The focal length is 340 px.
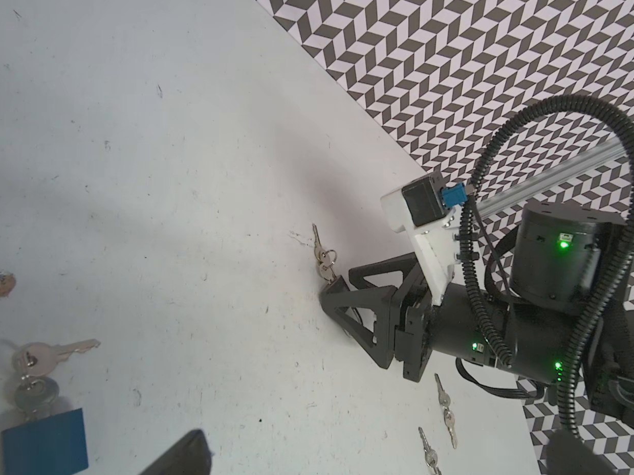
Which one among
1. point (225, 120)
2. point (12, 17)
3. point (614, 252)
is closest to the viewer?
point (614, 252)

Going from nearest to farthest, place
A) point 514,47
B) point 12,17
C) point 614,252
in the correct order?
point 614,252 → point 12,17 → point 514,47

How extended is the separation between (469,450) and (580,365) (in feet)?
1.000

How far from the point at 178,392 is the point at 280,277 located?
0.116 metres

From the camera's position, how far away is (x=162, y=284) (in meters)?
0.229

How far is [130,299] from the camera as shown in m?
0.213

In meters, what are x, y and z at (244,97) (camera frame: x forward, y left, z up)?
(0.362, 0.065, 0.127)

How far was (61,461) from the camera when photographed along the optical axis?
0.528ft

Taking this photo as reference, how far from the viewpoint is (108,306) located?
0.671ft

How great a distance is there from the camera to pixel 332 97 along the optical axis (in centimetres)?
51.0

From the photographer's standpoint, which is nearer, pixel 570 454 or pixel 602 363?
pixel 570 454

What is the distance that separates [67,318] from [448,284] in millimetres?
241

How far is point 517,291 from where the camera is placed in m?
0.224

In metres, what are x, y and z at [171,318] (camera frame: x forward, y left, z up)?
(0.224, 0.085, -0.048)

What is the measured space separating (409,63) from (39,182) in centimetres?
50.5

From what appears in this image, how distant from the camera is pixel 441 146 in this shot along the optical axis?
69.5 cm

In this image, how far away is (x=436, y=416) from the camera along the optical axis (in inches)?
15.47

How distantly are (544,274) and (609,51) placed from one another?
0.562m

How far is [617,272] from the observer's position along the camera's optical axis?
17.3 cm

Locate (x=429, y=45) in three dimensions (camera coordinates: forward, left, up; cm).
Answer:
(51.9, -17.8, 27.6)

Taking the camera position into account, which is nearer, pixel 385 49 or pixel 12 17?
pixel 12 17

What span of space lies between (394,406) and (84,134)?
12.95 inches

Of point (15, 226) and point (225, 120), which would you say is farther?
point (225, 120)
